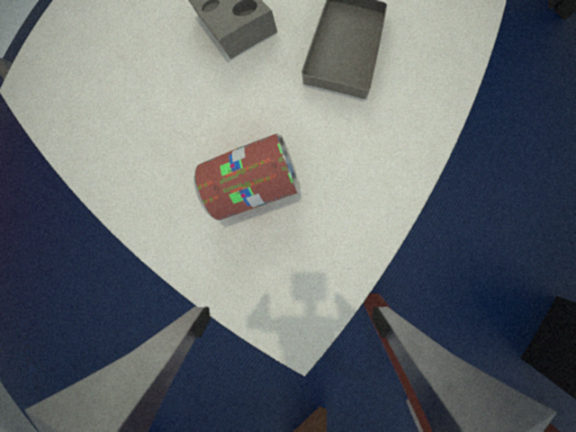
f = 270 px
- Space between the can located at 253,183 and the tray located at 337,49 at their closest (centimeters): 9
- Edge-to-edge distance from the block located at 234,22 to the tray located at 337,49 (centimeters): 6
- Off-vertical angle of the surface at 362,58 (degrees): 90
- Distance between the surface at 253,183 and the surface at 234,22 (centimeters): 24
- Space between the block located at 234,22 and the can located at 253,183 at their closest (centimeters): 16
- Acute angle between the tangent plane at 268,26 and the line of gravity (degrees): 0
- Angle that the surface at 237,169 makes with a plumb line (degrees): 84
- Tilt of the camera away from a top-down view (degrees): 7
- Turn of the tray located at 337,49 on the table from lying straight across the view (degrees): 74
